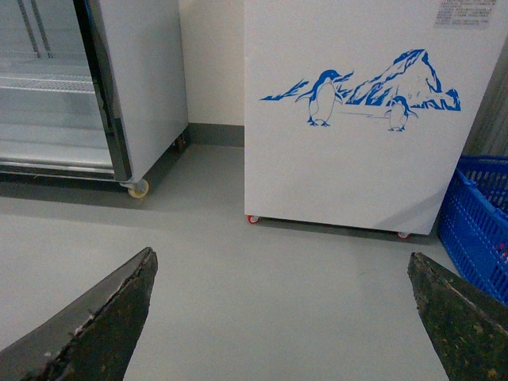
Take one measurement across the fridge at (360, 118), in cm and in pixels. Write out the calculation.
Physical span ≈ 47.0 cm
Edges: (245, 118), (474, 118)
Span in pixels = 474 − 245 = 229 px
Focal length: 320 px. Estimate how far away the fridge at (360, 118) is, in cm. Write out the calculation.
Distance = focal length × physical span ÷ span in pixels = 320 × 47.0 ÷ 229 = 65.7 cm
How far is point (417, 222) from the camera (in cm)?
76.7
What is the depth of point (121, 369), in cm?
8.1
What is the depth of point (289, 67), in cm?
64.5
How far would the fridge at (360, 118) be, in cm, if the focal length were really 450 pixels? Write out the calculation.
Distance = focal length × physical span ÷ span in pixels = 450 × 47.0 ÷ 229 = 92.4 cm
